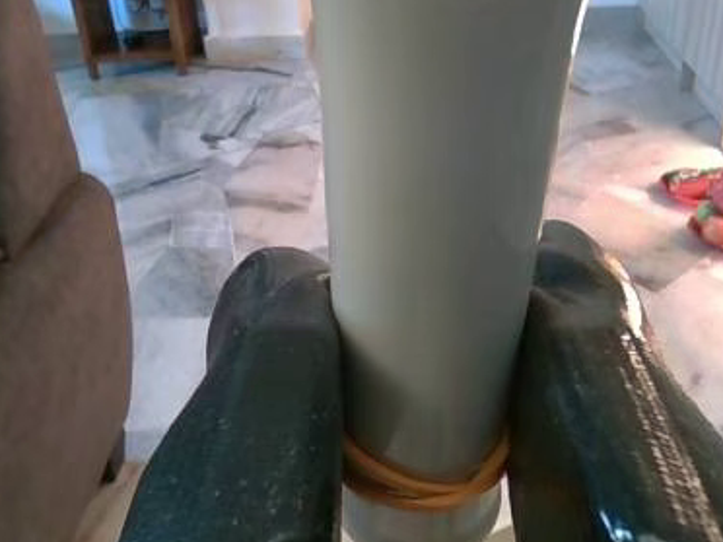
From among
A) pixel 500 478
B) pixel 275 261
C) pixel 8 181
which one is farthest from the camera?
pixel 8 181

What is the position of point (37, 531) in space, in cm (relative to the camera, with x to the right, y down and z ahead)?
(-32.5, 26.1, 80.6)

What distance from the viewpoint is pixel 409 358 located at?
0.260 ft

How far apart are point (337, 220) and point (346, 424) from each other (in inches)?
0.96

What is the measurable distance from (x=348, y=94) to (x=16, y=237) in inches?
31.63

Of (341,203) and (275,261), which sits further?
(275,261)

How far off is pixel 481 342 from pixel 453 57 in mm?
29

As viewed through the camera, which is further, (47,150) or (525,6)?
(47,150)

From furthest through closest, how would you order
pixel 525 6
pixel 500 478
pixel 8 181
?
pixel 8 181
pixel 500 478
pixel 525 6

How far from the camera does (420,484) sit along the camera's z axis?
0.088 metres

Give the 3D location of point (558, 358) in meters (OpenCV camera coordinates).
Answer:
(0.018, 0.008, 0.073)

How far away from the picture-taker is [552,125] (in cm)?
7.2

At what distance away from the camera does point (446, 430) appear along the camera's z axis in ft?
0.277

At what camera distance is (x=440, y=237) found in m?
0.072

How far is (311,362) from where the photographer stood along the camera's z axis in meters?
0.075

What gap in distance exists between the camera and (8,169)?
791mm

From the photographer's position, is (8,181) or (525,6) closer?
(525,6)

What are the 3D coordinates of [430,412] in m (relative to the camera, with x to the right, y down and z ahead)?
(0.007, 0.015, 0.083)

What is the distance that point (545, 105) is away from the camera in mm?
69

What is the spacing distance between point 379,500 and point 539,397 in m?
0.025

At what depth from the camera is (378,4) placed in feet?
0.200

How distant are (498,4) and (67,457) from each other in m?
0.887

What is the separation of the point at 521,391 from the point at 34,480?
0.809 meters
